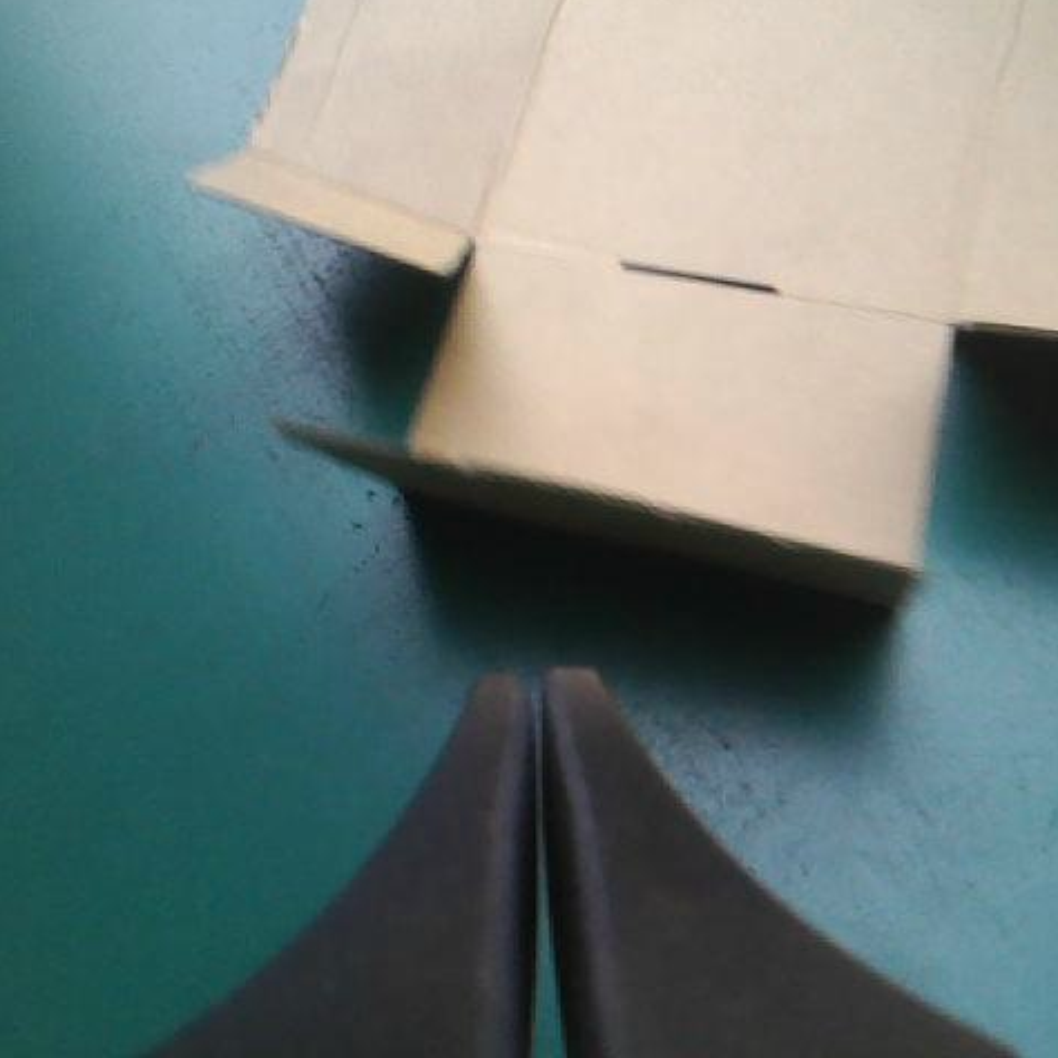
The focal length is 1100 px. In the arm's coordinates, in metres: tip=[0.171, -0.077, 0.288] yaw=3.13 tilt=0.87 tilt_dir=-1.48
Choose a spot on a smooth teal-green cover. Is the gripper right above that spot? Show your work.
Smooth teal-green cover: pixel (146, 657)
Going straight down, the gripper lands at: (637, 951)
Gap right in the image ~ -0.164 m
Gap up in the image ~ 0.102 m
Image right, in the arm's axes = (cos(yaw), sin(yaw)) = (cos(3.13), sin(3.13)) = (-1.000, 0.012)
Image up, in the arm's axes = (-sin(yaw), cos(yaw)) = (-0.012, -1.000)
Move = gap right * image right + gap up * image up = -0.164 * (-1.000, 0.012) + 0.102 * (-0.012, -1.000) = (0.163, -0.104) m
New position = tip + move = (0.171, -0.077) + (0.163, -0.104) = (0.334, -0.181) m
Distance to move = sqrt(0.163**2 + (-0.104)**2) = 0.193 m
Lined up (within 0.02 m)? 0.193 >= 0.02, so no
